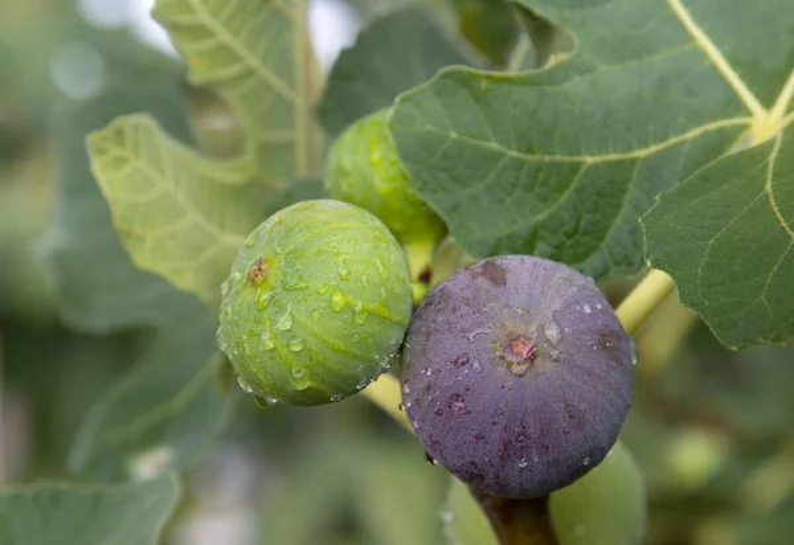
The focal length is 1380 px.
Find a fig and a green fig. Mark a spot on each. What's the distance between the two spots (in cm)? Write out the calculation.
Fig: at (518, 375), depth ~ 27.5 cm
Green fig: at (315, 303), depth ~ 27.8 cm
Difference in the image plane ~ 4.3 cm
Depth difference = 27.8 - 27.5 = 0.3 cm
Straight-line distance = sqrt(difference in the image plane**2 + depth difference**2) = sqrt(4.3**2 + 0.3**2) = 4.3 cm
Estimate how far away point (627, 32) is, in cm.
33.2
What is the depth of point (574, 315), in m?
0.282
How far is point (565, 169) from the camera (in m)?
0.329
